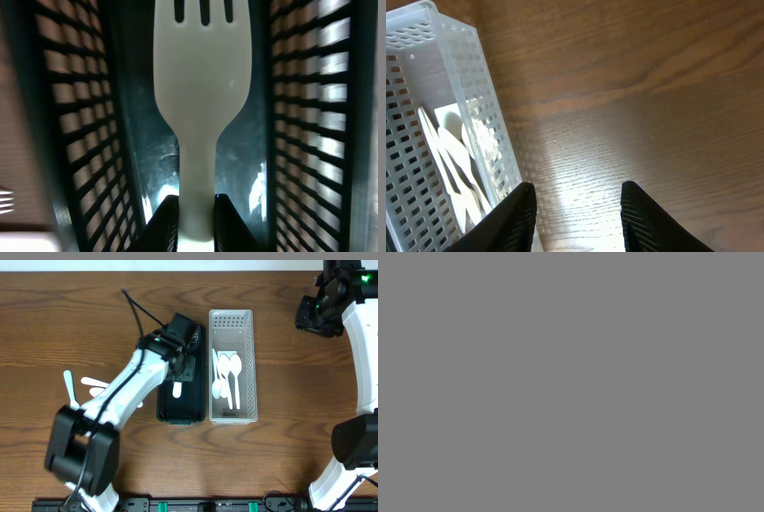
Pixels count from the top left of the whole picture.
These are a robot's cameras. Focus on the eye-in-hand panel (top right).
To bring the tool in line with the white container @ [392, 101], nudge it left.
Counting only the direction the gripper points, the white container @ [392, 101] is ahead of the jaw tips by 19.4 centimetres.
